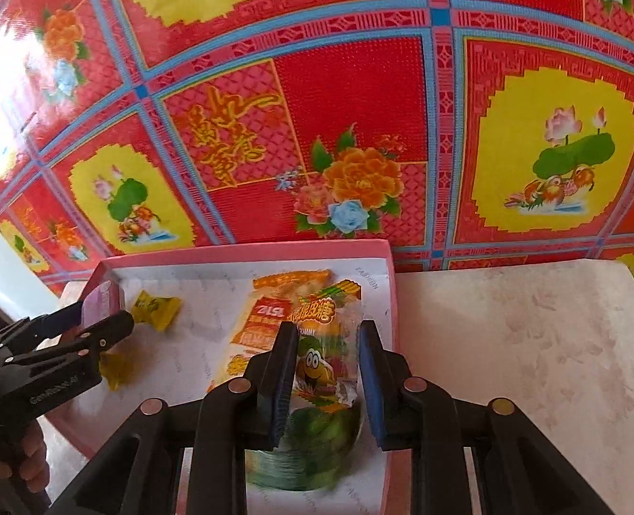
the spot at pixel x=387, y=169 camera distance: 144 millimeters
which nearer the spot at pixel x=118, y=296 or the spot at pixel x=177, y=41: The spot at pixel x=177, y=41
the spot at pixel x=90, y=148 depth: 145 millimeters
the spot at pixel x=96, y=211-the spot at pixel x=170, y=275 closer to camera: The spot at pixel x=96, y=211
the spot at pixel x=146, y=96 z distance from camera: 120 millimeters
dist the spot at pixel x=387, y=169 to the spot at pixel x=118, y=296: 216 millimeters
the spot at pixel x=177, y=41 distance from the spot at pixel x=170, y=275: 193 millimeters
